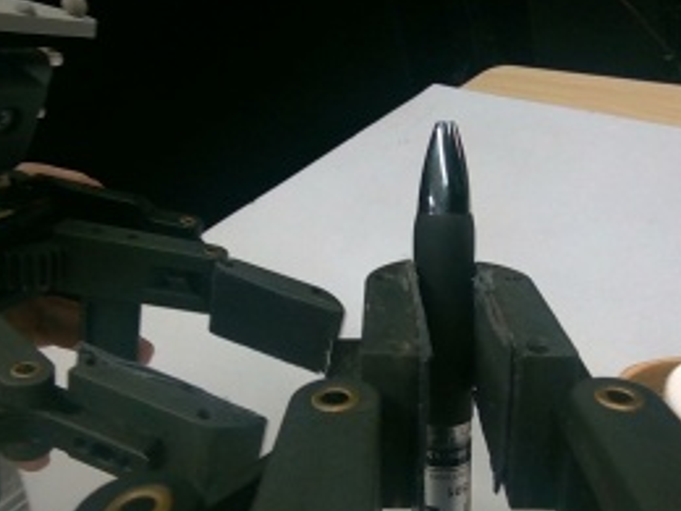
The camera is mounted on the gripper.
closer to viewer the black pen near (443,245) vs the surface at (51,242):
the black pen near (443,245)
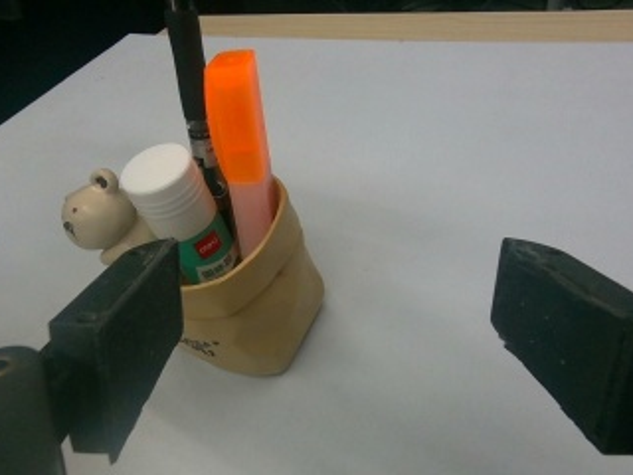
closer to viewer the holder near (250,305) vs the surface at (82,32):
the holder near (250,305)
